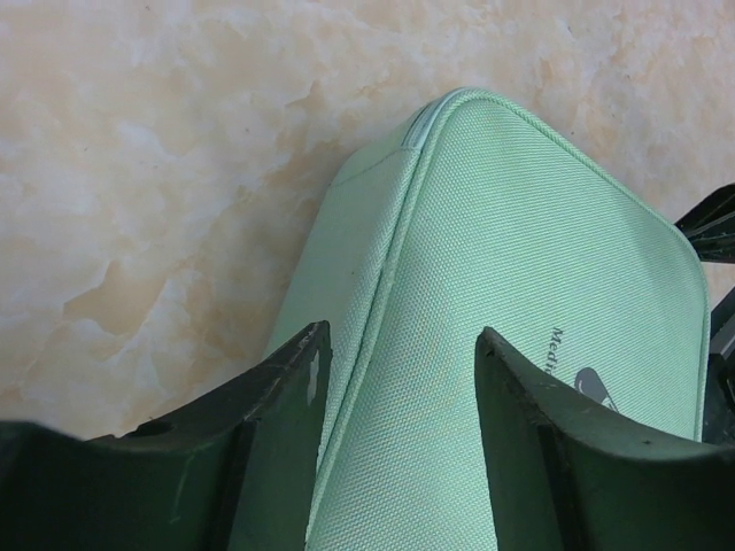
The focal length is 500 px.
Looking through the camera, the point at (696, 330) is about 276 mm away.
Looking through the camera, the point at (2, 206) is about 215 mm away.
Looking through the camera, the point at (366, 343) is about 182 mm away.
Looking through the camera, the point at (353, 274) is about 194 mm away.
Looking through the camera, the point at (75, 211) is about 227 mm away.
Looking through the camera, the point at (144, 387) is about 232 mm away.
